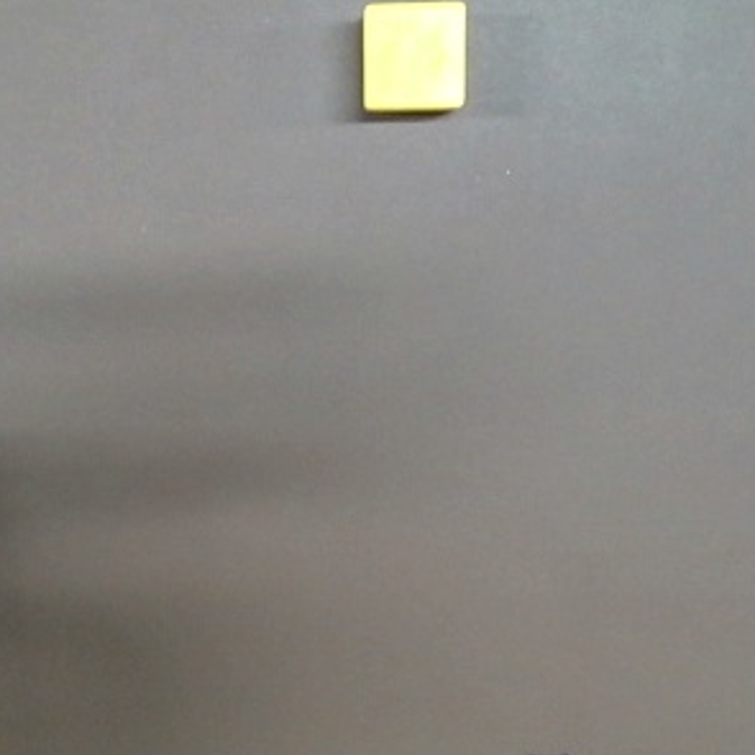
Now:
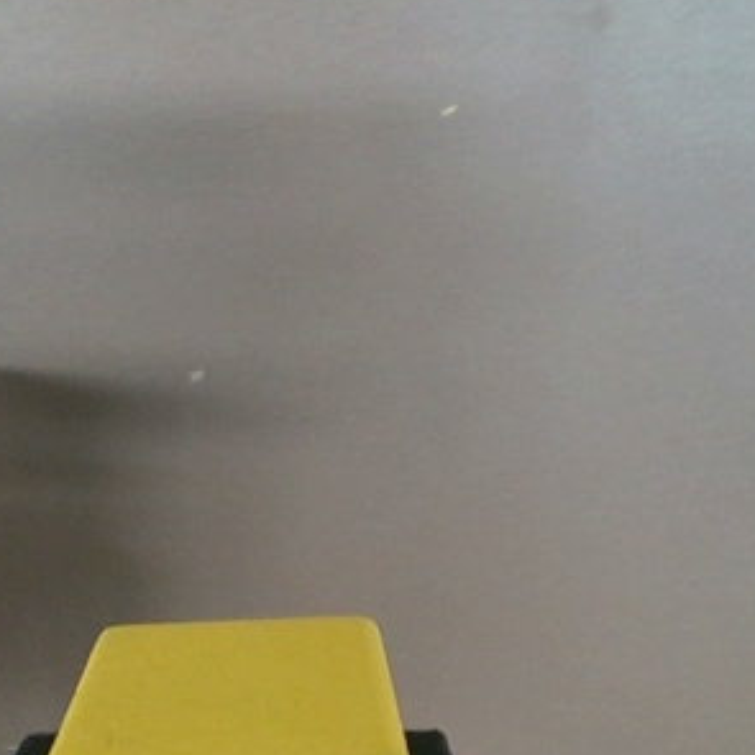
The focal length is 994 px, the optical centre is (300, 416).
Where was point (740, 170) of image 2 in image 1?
[168, 47]
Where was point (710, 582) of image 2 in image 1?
[210, 365]
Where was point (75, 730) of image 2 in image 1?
moved
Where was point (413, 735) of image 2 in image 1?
on the gripper
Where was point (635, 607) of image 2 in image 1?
[161, 392]
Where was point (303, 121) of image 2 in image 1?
out of view
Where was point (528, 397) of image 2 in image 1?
[54, 232]
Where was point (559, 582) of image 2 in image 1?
[102, 377]
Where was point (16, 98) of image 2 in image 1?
out of view
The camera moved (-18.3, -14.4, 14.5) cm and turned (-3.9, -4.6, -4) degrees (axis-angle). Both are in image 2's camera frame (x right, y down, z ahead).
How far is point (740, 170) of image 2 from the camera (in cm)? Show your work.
Same point in image 1: (168, 47)
Lens distortion: small
Without the rotation = (168, 47) rotated by (3.9, 4.6, 4) degrees = (275, -35)
Parallax in x = 275 - 740 = -465 px
Pixels from centre = 275 - 300 = -25 px
Depth = (focal length · move right - pixels from centre · move ahead) / parallax = (994 · (-18.3) - (-25) · 14.5) / (-465) = (-18190.2 - (-362.5)) / (-465) = -17827.7 / (-465) = 38.3 cm
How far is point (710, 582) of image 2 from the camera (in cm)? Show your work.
Same point in image 1: (210, 365)
Lens distortion: small
Without the rotation = (210, 365) rotated by (3.9, 4.6, 4) degrees = (296, 294)
Parallax in x = 296 - 710 = -414 px
Pixels from centre = 296 - 300 = -4 px
Depth = (focal length · move right - pixels from centre · move ahead) / parallax = (994 · (-18.3) - (-4) · 14.5) / (-414) = (-18190.2 - (-58)) / (-414) = -18132.2 / (-414) = 43.8 cm
